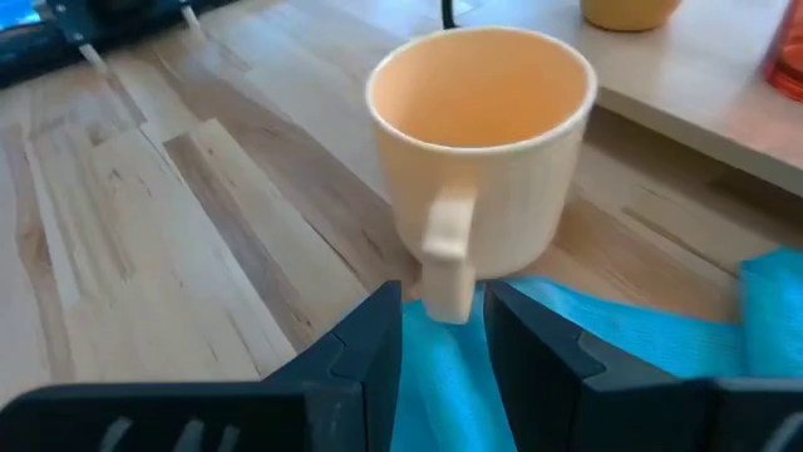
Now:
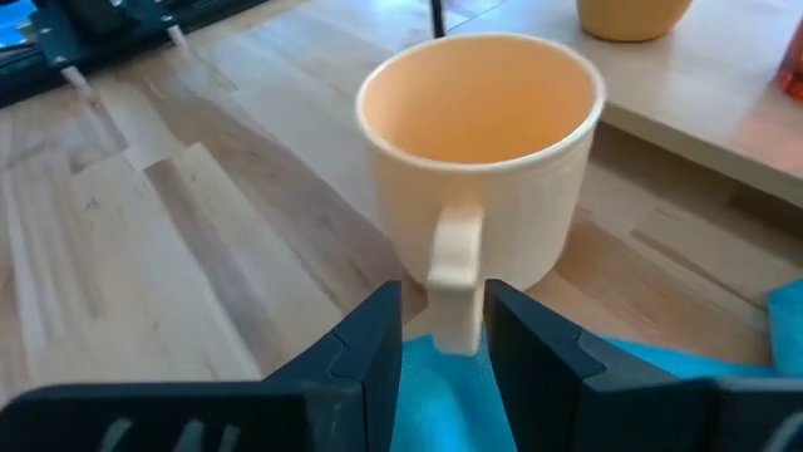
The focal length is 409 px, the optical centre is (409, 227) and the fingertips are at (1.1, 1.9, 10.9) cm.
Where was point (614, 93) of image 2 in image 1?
[609, 80]
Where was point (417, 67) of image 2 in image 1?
[423, 58]
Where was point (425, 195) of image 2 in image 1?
[428, 175]
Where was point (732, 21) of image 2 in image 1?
[724, 15]
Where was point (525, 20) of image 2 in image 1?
[530, 9]
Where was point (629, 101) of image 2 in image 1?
[625, 86]
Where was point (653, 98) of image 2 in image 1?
[647, 84]
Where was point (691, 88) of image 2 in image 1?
[684, 75]
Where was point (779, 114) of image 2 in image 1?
[762, 101]
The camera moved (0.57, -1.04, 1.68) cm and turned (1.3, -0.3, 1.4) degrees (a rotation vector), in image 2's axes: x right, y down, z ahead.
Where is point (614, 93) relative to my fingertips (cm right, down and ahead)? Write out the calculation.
Same point in image 1: (609, 80)
Lens distortion: small
With the camera's turn undone = (609, 80) rotated by (-1.3, 0.3, -1.4) degrees = (607, 85)
Shift in y = 85 − 93 = -8 px, too small to triangulate
Depth ≈ 20.9 cm
Right of the camera = (x − centre x) × depth ÷ focal length = (614 − 409) × 20.9 ÷ 409 = 10.5 cm
Down from the camera = (y − centre y) × depth ÷ focal length = (93 − 227) × 20.9 ÷ 409 = -6.8 cm
From the fingertips = (right, down, depth) − fingertips = (10.5, -6.8, 20.9) − (1.1, 1.9, 10.9) = (9.4, -8.7, 10.0) cm
Between the fingers? no
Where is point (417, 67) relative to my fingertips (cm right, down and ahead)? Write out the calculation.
Same point in image 1: (423, 58)
Lens distortion: small
With the camera's turn undone = (423, 58) rotated by (-1.3, 0.3, -1.4) degrees = (421, 68)
Shift in x = 421 − 417 = 4 px, too small to triangulate
Depth ≈ 17.4 cm
Right of the camera = (x − centre x) × depth ÷ focal length = (417 − 409) × 17.4 ÷ 409 = 0.3 cm
Down from the camera = (y − centre y) × depth ÷ focal length = (67 − 227) × 17.4 ÷ 409 = -6.8 cm
From the fingertips = (right, down, depth) − fingertips = (0.3, -6.8, 17.4) − (1.1, 1.9, 10.9) = (-0.8, -8.7, 6.5) cm
Between the fingers? no
